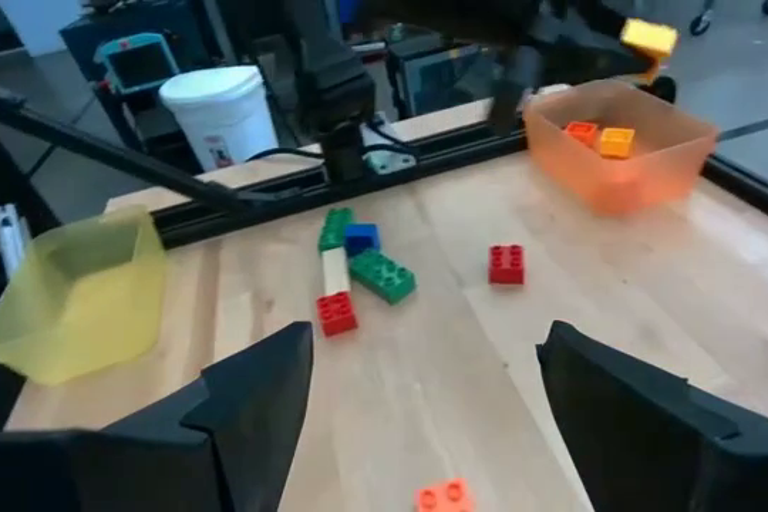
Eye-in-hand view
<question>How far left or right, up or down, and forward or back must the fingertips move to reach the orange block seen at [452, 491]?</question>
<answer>Right 29 millimeters, down 171 millimeters, forward 112 millimeters.</answer>
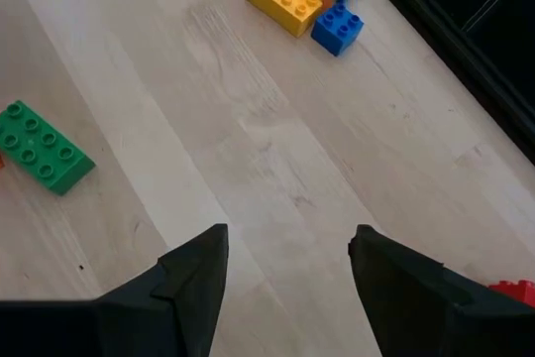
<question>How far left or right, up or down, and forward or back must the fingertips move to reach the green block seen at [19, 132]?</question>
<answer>Left 172 millimeters, up 12 millimeters, forward 114 millimeters.</answer>
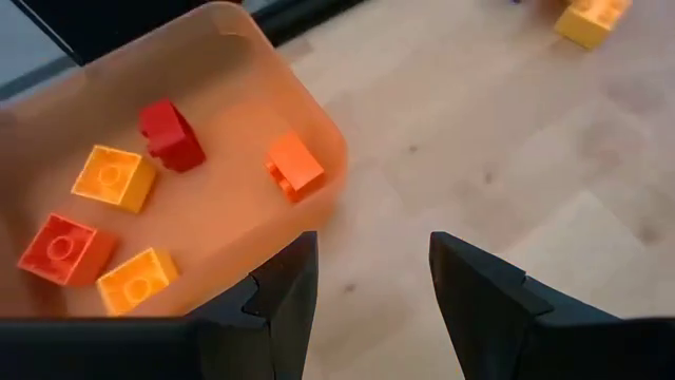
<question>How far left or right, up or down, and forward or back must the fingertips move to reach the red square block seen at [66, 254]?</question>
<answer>Left 159 millimeters, down 39 millimeters, forward 64 millimeters.</answer>
